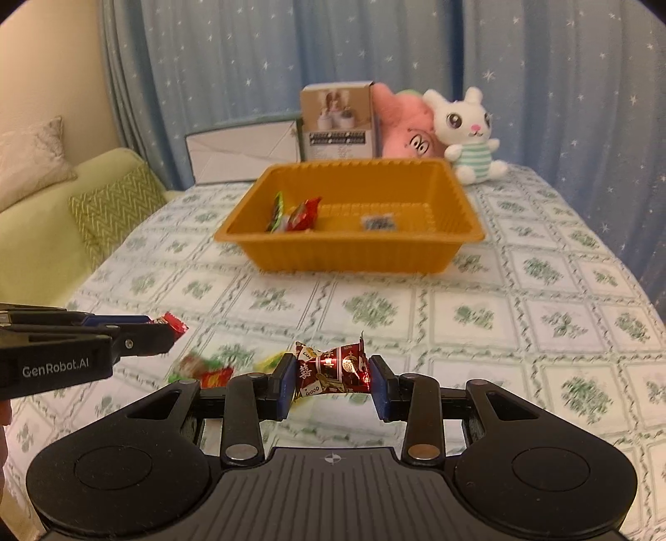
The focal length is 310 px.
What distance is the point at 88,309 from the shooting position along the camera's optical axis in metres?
0.332

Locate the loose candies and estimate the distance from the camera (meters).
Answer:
(208, 373), 0.231 meters

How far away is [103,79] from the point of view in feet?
3.323

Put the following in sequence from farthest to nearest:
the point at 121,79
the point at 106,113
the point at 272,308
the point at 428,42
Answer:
the point at 106,113 → the point at 121,79 → the point at 428,42 → the point at 272,308

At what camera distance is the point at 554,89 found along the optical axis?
0.498 m

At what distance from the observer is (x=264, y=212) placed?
0.401 metres

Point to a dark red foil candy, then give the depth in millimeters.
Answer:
[331,368], 136 millimeters

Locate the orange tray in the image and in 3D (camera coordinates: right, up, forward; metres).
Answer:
(362,258), at (0.031, 0.030, 0.316)

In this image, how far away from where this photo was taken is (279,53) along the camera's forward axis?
73.2 cm

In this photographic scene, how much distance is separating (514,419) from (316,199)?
1.252 feet

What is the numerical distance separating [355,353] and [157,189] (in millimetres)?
1344

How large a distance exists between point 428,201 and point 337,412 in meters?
0.340

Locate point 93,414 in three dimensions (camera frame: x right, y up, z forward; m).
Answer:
(-0.223, -0.118, 0.210)

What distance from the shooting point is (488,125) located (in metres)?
0.459

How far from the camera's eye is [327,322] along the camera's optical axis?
0.286 m

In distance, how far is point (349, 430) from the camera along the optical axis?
0.200m

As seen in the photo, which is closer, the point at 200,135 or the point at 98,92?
the point at 200,135

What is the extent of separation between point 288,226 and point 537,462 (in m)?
0.374

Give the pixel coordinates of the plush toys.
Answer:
(468,133)

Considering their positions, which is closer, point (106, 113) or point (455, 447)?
point (455, 447)

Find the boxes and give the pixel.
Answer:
[337,121]

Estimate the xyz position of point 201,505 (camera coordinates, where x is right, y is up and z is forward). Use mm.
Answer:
(-23, -38, 41)
